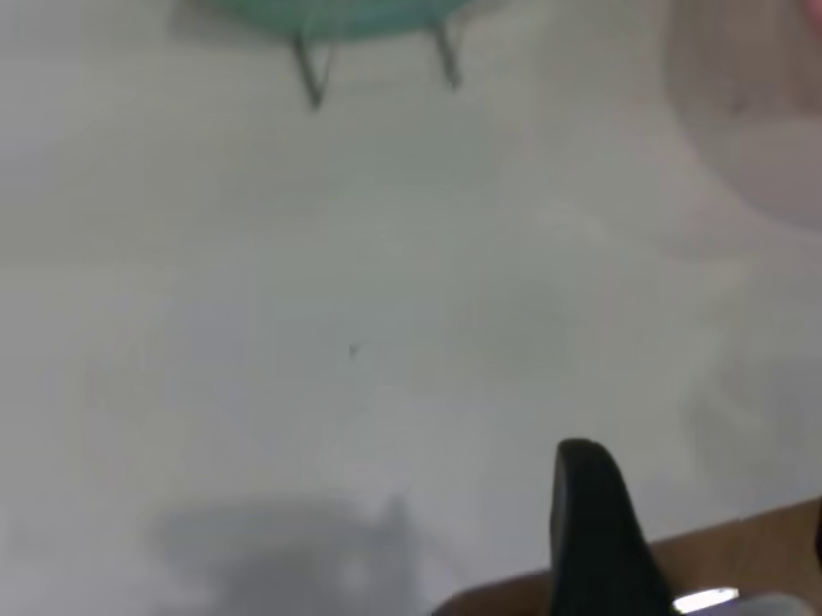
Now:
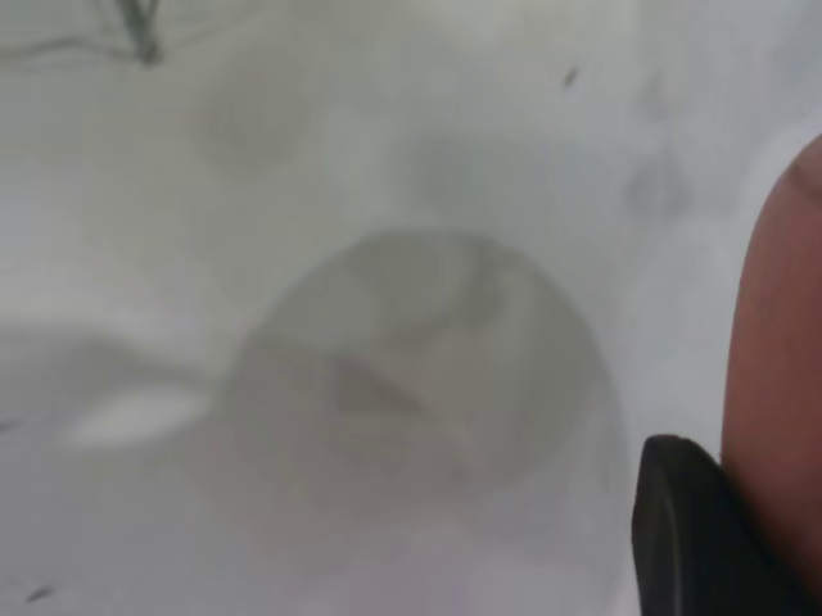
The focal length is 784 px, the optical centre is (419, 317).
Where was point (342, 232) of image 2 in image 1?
[551, 190]
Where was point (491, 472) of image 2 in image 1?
[644, 360]
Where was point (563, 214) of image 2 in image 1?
[719, 197]
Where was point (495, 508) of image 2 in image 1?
[645, 385]
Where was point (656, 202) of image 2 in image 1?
[805, 197]
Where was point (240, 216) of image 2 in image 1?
[488, 174]
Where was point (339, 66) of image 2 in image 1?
[560, 94]
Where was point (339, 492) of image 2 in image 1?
[532, 347]
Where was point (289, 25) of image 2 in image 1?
[531, 70]
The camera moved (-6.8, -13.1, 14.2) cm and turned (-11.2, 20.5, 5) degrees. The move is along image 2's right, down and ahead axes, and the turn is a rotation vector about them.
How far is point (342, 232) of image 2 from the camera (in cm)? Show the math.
Match in image 1: (551, 190)
Lens distortion: small
With the camera's turn undone = (551, 190) rotated by (11.2, -20.5, -5) degrees = (247, 23)
Parallax in y = 23 - 232 = -209 px
Pixels from centre = 23 - 317 = -294 px
Depth = (focal length * move down - pixels from centre * move ahead) / parallax = (784 * (-13.1) - (-294) * 14.2) / (-209) = (-10270.4 - (-4174.8)) / (-209) = -6095.6 / (-209) = 29.2 cm
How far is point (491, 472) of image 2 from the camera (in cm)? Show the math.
Match in image 1: (644, 360)
Lens distortion: small
With the camera's turn undone = (644, 360) rotated by (11.2, -20.5, -5) degrees = (354, 199)
Parallax in y = 199 - 472 = -273 px
Pixels from centre = 199 - 317 = -118 px
Depth = (focal length * move down - pixels from centre * move ahead) / parallax = (784 * (-13.1) - (-118) * 14.2) / (-273) = (-10270.4 - (-1675.6)) / (-273) = -8594.8 / (-273) = 31.5 cm
